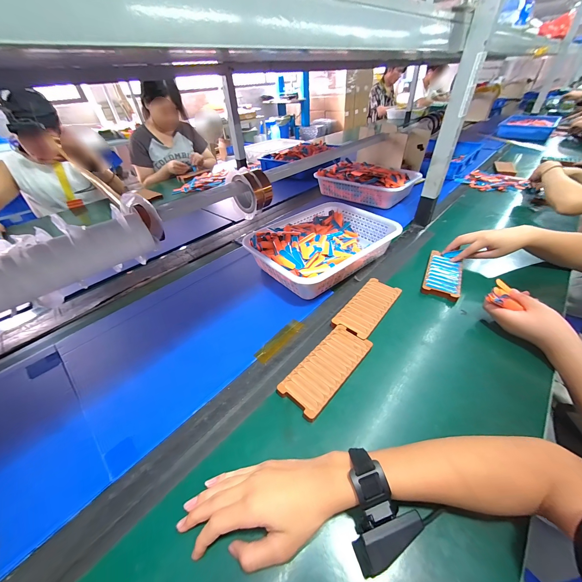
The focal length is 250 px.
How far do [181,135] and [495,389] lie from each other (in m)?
1.654

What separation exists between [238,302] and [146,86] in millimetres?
1239

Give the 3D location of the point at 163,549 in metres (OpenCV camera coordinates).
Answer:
(-0.136, 0.275, 0.265)

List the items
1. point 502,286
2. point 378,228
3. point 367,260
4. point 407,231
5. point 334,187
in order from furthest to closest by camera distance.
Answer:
point 334,187
point 407,231
point 378,228
point 367,260
point 502,286

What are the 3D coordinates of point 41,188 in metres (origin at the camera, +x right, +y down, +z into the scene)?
(-1.065, -0.440, 1.064)

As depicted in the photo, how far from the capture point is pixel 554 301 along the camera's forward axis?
1.752ft

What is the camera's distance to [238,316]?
54.7cm

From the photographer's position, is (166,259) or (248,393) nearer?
(248,393)

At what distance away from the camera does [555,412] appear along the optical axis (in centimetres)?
47.2

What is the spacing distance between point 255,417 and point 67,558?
0.236 metres

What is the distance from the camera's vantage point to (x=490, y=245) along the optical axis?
0.568m

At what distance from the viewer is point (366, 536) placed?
24.6cm

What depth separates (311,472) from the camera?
28.2cm

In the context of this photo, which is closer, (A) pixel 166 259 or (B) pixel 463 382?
(B) pixel 463 382

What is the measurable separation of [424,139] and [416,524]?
3.819 feet

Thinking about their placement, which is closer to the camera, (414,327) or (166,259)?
(414,327)

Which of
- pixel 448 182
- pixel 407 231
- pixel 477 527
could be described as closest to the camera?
pixel 477 527

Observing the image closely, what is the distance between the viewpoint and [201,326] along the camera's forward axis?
20.64 inches

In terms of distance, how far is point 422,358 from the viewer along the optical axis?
0.441 metres

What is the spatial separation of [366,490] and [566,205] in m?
0.936

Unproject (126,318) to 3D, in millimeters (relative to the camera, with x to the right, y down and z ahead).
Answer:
(-356, 60, 537)

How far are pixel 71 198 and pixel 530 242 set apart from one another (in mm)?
1569

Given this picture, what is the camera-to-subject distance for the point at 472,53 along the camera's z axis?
0.526 meters
